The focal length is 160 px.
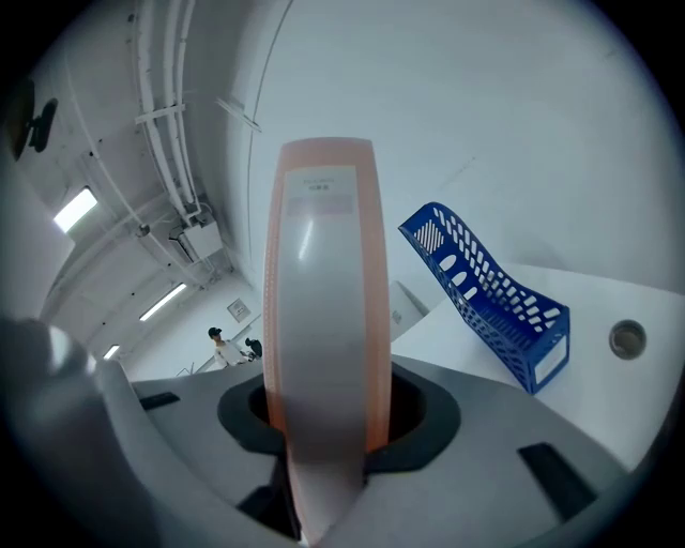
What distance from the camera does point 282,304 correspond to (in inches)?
2.57

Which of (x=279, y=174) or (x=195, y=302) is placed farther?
(x=195, y=302)

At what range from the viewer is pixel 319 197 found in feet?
0.25

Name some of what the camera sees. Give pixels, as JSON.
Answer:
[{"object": "file holder", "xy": [487, 305]}]

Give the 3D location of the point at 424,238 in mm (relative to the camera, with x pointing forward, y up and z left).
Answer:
(332, 72, -189)

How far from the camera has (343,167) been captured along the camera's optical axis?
0.08 m

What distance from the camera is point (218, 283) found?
4.54 metres

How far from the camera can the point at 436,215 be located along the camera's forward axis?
0.30m

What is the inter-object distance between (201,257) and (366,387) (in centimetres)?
381.6

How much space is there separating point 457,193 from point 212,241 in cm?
353.7

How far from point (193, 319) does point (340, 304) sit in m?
6.14

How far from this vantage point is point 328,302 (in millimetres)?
66

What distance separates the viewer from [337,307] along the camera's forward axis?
0.216ft

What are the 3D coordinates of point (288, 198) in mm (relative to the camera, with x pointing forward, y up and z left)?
(75, 36, 25)

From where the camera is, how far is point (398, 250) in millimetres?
754

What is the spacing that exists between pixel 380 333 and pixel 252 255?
2.94 metres

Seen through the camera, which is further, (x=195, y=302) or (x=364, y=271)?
(x=195, y=302)

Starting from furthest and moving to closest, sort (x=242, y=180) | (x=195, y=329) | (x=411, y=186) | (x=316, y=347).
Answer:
(x=195, y=329), (x=242, y=180), (x=411, y=186), (x=316, y=347)
